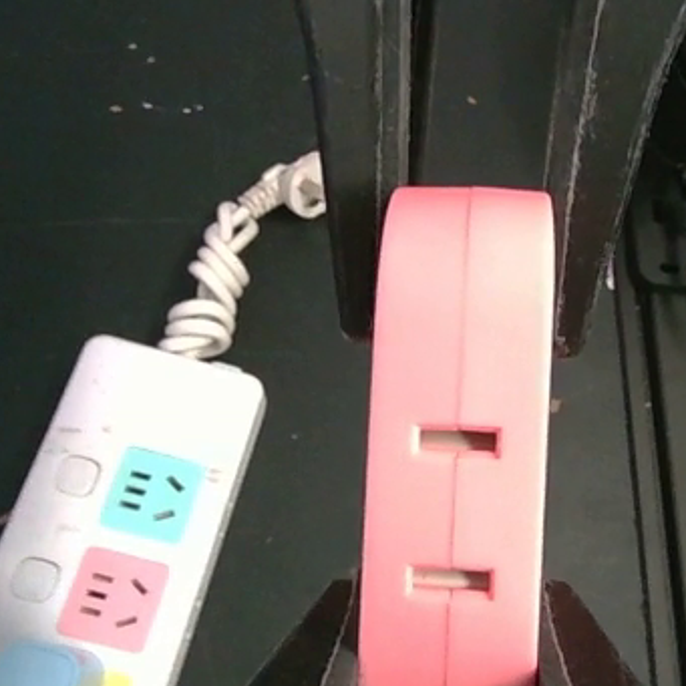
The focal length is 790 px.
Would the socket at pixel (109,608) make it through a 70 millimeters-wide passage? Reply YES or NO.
YES
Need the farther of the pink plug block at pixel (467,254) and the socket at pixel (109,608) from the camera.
As for the pink plug block at pixel (467,254) and the socket at pixel (109,608), the farther away is the socket.
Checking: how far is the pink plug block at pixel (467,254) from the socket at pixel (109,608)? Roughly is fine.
The segment joining the pink plug block at pixel (467,254) and the socket at pixel (109,608) has a length of 278 millimeters.
